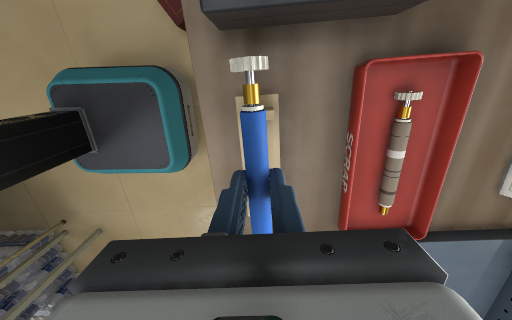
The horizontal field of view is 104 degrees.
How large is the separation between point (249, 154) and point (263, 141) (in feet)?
0.044

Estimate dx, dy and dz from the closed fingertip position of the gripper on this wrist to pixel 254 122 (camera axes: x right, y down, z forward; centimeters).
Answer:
(-0.3, -4.1, -3.2)

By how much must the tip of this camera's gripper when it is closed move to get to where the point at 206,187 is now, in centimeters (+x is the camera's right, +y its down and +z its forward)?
(-29.6, 14.7, 102.5)

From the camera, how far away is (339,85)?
22.8cm

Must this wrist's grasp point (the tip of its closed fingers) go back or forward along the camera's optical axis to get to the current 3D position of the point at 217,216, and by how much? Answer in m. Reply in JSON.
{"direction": "back", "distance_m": 0.057}

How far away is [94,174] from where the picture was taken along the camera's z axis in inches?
46.20

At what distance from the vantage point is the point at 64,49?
92.3cm

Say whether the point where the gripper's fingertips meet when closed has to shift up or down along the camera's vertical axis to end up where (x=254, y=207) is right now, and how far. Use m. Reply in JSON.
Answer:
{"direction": "down", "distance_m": 0.021}

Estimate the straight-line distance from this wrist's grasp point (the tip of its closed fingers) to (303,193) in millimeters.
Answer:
141

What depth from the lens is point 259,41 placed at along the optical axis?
8.39 inches

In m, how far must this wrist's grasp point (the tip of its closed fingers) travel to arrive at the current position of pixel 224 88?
0.127

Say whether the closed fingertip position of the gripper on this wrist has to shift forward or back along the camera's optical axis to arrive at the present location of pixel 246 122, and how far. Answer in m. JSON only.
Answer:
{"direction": "back", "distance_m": 0.031}

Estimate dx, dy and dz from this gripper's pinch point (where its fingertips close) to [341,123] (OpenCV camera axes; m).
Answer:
(0.103, -0.061, 0.081)

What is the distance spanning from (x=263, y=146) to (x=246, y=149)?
0.040 feet

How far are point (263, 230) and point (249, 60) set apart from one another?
126 mm

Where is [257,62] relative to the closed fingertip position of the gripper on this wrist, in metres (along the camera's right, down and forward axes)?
(-0.001, -0.073, -0.047)

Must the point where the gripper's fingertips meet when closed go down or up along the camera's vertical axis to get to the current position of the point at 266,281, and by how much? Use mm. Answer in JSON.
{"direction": "down", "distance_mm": 18}

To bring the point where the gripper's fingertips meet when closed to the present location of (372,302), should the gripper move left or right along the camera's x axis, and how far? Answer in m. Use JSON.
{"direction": "right", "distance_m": 0.027}

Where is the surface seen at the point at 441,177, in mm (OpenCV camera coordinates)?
(221, 21, 238)

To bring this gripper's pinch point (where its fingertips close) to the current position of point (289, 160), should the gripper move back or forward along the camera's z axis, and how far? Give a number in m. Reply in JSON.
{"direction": "forward", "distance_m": 0.102}
